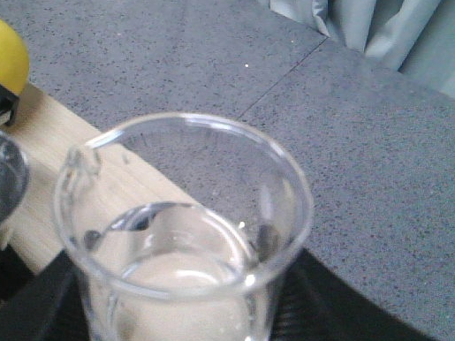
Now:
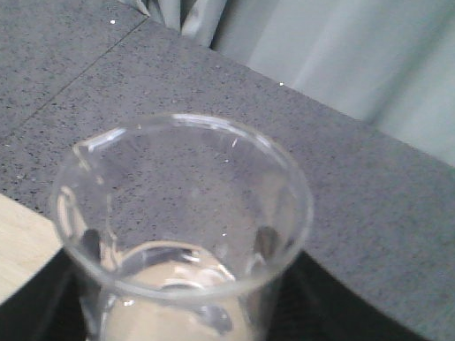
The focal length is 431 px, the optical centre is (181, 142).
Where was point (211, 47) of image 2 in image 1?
[400, 70]
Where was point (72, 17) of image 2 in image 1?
[252, 36]
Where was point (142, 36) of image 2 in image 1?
[324, 57]
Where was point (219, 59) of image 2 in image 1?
[412, 84]
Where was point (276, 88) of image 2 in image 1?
out of view
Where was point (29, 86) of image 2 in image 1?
[219, 101]
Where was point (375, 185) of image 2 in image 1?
out of view
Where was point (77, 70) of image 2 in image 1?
[262, 88]
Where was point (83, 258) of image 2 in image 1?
on the gripper
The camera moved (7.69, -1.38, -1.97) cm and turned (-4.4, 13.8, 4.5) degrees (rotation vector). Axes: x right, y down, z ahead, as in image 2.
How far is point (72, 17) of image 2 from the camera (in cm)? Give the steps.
In image 1: (252, 36)
Lens distortion: small
With the camera's turn undone = (252, 36) rotated by (4.4, -13.8, -4.5) degrees = (138, 0)
Shift in x = 138 - 72 = 66 px
Pixels from centre = 138 - 181 = -43 px
Depth = (focal length × move right - pixels from centre × move ahead) / shift = (431 × 7.69 - (-43) × (-1.97)) / 66 = (3314.39 - 84.71) / 66 = 3229.68 / 66 = 48.9 cm
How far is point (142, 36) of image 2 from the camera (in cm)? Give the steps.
In image 1: (324, 57)
Lens distortion: small
With the camera's turn undone = (324, 57) rotated by (4.4, -13.8, -4.5) degrees = (209, 20)
Shift in x = 209 - 142 = 67 px
Pixels from centre = 209 - 181 = 28 px
Depth = (focal length × move right - pixels from centre × move ahead) / shift = (431 × 7.69 - 28 × (-1.97)) / 67 = (3314.39 - (-55.16)) / 67 = 3369.55 / 67 = 50.3 cm
